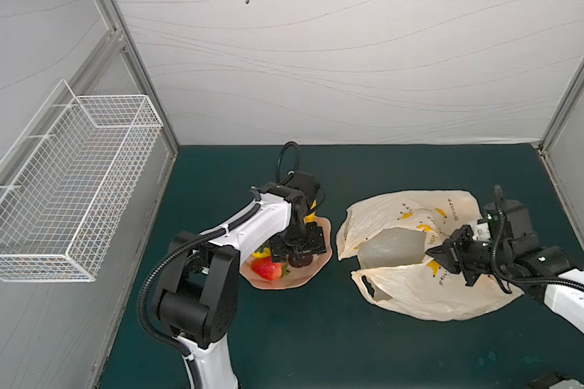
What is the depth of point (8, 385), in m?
0.650
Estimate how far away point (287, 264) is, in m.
0.936
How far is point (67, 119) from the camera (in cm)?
75.0
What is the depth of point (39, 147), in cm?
68.2
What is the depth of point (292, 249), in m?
0.826
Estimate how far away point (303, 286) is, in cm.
86.7
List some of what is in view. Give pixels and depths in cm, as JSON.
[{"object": "white wire basket", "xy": [54, 207], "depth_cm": 70.0}]
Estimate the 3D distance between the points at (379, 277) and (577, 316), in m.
0.337
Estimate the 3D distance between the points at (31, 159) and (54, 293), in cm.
26.6
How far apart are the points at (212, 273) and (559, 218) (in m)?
0.972
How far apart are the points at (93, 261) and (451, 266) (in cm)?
60.2
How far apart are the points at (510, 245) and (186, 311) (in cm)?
49.0
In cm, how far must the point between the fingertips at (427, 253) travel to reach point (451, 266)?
8.2
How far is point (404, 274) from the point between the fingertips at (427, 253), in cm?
8.7
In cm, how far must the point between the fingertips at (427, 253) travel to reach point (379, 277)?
12.6
